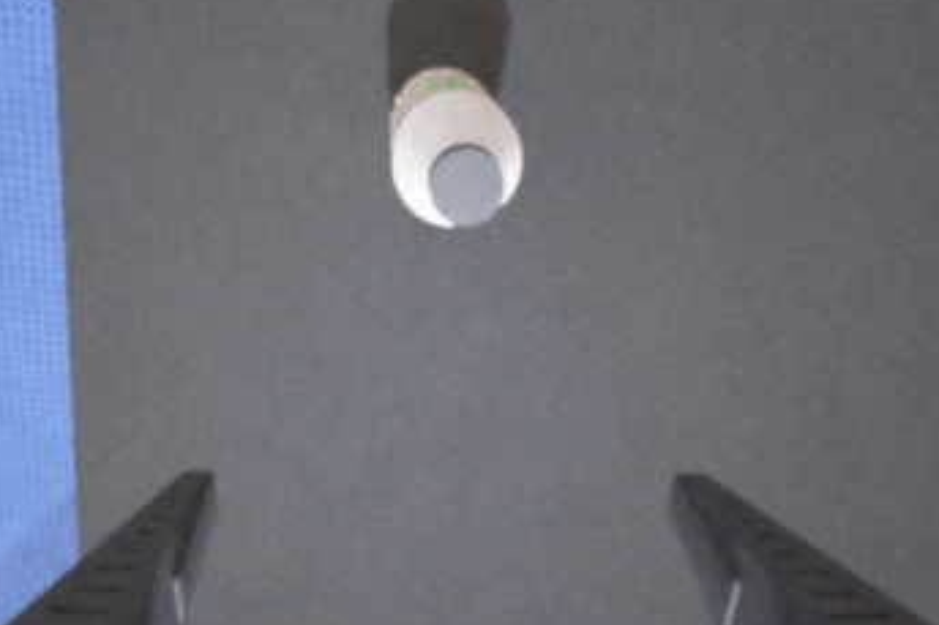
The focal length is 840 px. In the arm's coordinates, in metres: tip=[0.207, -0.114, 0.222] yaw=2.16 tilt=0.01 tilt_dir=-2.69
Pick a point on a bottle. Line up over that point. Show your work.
Bottle: pixel (459, 167)
Going straight down, the gripper lands at: (407, 177)
Error right in the picture ≈ 0.019 m
Error up in the picture ≈ 0.012 m
Picture right, in the arm's axes = (cos(yaw), sin(yaw)) = (cos(2.16), sin(2.16)) = (-0.556, 0.831)
Picture up, in the arm's axes = (-sin(yaw), cos(yaw)) = (-0.831, -0.556)
Move = error right · picture right + error up · picture up = 0.019 · (-0.556, 0.831) + 0.012 · (-0.831, -0.556) = (-0.021, 0.009) m
Target = tip + move = (0.207, -0.114) + (-0.021, 0.009) = (0.186, -0.105) m
Length of the move = √((-0.021)² + 0.009²) = 0.023 m
Lined up already (within 0.02 m)? 0.023 ≥ 0.02, so no
